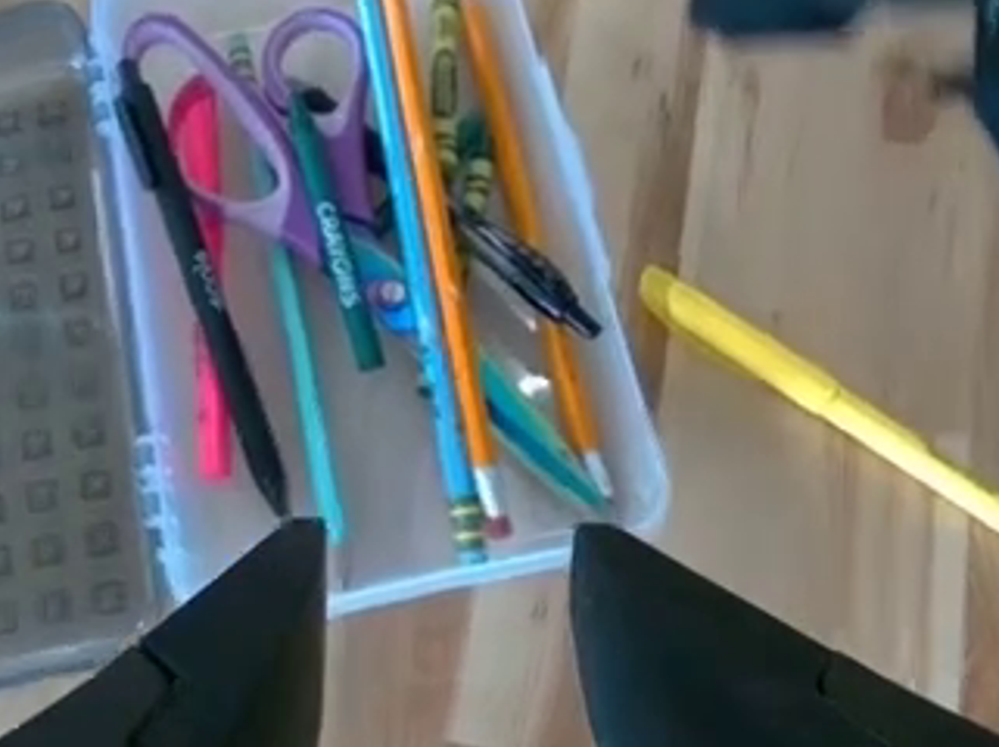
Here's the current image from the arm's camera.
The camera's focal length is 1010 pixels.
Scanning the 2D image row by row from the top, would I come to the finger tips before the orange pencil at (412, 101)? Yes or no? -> No
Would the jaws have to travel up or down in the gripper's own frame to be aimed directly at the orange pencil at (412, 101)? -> Up
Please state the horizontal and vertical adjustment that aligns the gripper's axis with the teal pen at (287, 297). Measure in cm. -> Left by 3.8 centimetres, then down by 2.1 centimetres
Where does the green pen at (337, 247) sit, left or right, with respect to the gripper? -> Left
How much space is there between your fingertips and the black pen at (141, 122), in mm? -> ~256 millimetres
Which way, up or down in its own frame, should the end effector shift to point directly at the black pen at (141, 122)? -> Up
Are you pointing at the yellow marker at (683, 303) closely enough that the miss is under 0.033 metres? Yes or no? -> No
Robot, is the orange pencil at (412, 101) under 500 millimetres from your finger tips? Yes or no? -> Yes
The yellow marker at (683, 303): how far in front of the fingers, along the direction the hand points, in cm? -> ~18.9 centimetres
